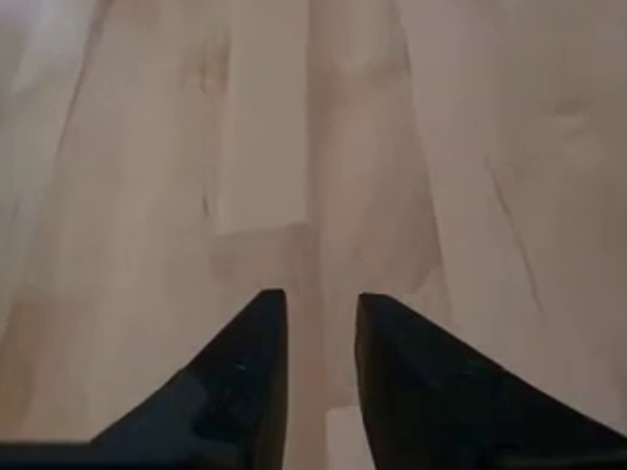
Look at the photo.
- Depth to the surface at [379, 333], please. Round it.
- Somewhere near 0.09 m.
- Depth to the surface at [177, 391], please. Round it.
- Somewhere near 0.07 m.
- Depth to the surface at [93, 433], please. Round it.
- Somewhere near 0.24 m.
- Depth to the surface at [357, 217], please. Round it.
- Somewhere near 0.26 m.
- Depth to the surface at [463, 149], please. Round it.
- Somewhere near 0.27 m.
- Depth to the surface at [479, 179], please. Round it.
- Somewhere near 0.26 m.
